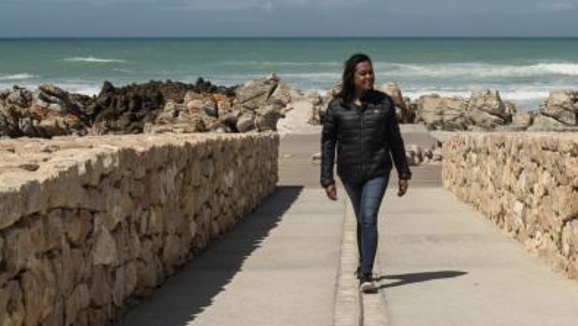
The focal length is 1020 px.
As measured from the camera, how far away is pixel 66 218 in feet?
18.7

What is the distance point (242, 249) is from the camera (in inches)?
403

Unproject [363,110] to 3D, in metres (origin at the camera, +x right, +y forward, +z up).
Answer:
(0.56, 7.68, 0.40)

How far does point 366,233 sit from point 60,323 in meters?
2.73

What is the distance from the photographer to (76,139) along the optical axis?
9.18 m

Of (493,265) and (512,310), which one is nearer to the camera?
(512,310)

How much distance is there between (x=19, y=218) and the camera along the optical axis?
15.9ft

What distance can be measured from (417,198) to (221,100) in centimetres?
2397

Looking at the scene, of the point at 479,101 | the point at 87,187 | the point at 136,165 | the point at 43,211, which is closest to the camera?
the point at 43,211

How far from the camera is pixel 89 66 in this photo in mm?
78892

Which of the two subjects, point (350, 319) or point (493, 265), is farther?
point (493, 265)

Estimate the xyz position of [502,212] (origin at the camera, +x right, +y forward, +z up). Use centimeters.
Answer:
(237, 1125, -55)

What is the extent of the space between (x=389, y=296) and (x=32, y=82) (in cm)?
6098

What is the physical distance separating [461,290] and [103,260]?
8.85ft

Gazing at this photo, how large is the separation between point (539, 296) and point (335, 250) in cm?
284

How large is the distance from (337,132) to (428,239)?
3.09m

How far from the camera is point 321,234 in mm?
11096

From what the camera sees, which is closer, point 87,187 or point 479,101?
point 87,187

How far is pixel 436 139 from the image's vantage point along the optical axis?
89.0 feet

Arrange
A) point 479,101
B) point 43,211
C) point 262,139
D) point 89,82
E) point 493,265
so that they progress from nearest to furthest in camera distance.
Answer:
1. point 43,211
2. point 493,265
3. point 262,139
4. point 479,101
5. point 89,82

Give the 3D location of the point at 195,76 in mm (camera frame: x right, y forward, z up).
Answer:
(-6379, 70425, 5912)

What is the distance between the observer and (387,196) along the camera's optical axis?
1572 centimetres

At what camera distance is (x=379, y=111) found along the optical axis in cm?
767
